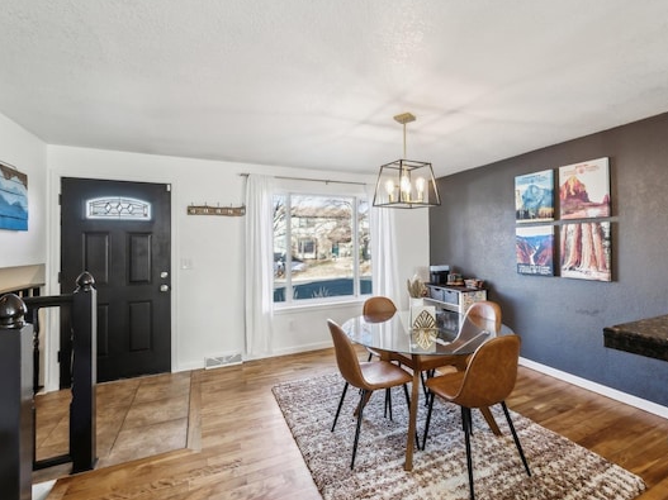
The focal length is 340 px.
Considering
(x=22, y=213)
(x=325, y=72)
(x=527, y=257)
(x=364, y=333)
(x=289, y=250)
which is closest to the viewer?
(x=325, y=72)

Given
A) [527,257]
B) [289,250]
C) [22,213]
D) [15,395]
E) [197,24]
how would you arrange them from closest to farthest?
[15,395] → [197,24] → [22,213] → [527,257] → [289,250]

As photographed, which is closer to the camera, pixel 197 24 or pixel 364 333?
pixel 197 24

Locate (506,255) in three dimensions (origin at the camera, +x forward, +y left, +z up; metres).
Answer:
(3.85, -2.05, -0.06)

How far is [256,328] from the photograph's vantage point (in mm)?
4149

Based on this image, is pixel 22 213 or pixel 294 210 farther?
pixel 294 210

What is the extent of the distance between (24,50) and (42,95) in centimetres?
65

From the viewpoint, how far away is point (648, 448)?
6.85ft

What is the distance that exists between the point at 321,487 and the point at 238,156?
3.26 meters

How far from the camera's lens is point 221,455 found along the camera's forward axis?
7.65 ft

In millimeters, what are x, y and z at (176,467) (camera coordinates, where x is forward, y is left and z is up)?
(2228, 980, -1376)

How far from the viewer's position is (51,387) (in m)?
3.50

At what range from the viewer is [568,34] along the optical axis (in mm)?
1575

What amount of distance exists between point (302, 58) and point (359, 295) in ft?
11.5

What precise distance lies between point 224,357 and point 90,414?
6.05 ft

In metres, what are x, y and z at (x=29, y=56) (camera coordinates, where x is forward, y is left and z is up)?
(1.96, 1.61, 1.03)

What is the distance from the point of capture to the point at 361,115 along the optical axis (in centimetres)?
265

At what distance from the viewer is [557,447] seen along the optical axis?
2149 millimetres

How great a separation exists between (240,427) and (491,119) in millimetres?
3156

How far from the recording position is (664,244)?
97.7 inches

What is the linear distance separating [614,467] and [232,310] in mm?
3722

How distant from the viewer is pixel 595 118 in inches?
103

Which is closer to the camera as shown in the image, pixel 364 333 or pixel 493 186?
pixel 364 333
